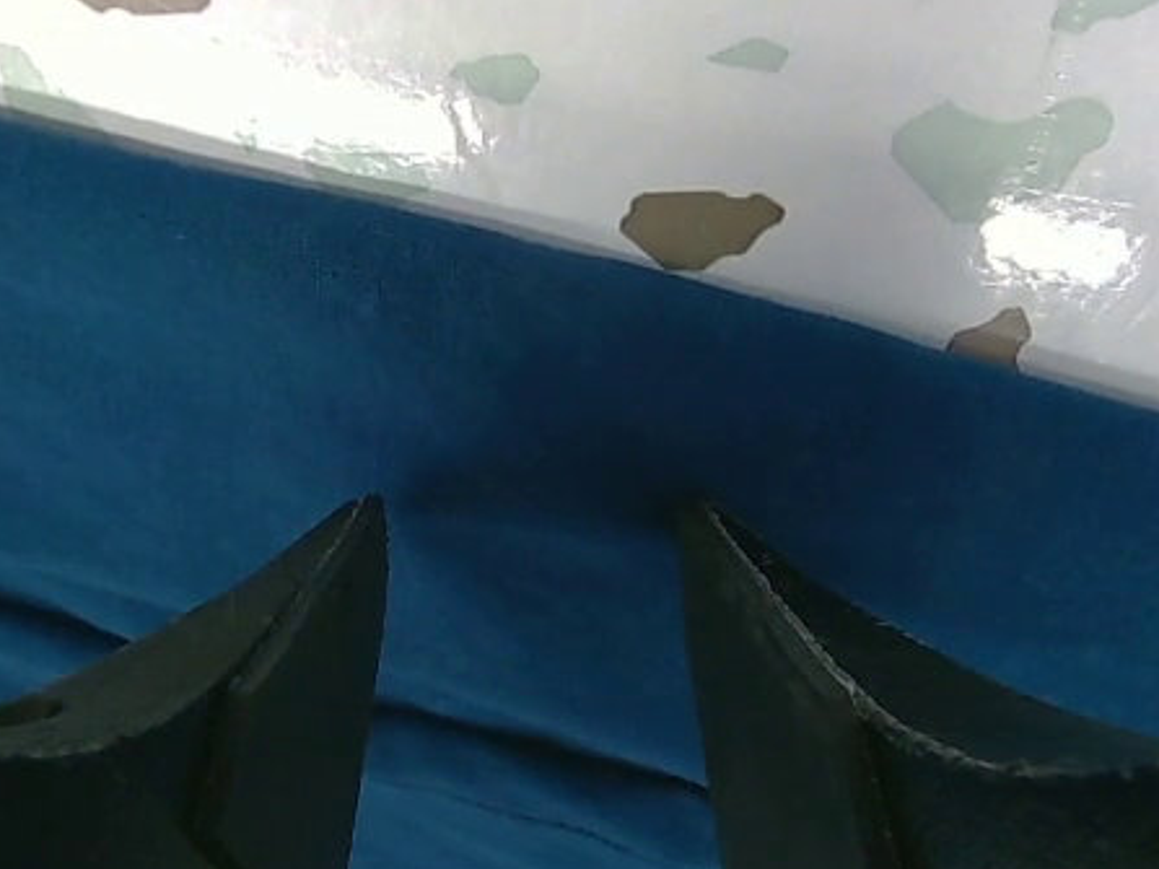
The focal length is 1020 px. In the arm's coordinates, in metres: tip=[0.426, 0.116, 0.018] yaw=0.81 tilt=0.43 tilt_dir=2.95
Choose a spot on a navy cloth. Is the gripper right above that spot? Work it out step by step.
Navy cloth: pixel (27, 377)
Where the gripper would land: (537, 506)
Error right in the image: about -0.083 m
Error up in the image: about 0.012 m
Image right, in the arm's axes = (cos(yaw), sin(yaw)) = (cos(0.81), sin(0.81)) = (0.689, 0.724)
Image up, in the arm's axes = (-sin(yaw), cos(yaw)) = (-0.724, 0.689)
Move = error right * image right + error up * image up = -0.083 * (0.689, 0.724) + 0.012 * (-0.724, 0.689) = (-0.066, -0.052) m
New position = tip + move = (0.426, 0.116) + (-0.066, -0.052) = (0.360, 0.064) m
Length of the move = sqrt((-0.066)^2 + (-0.052)^2) = 0.084 m
Lined up (within 0.02 m)? 0.084 >= 0.02, so no
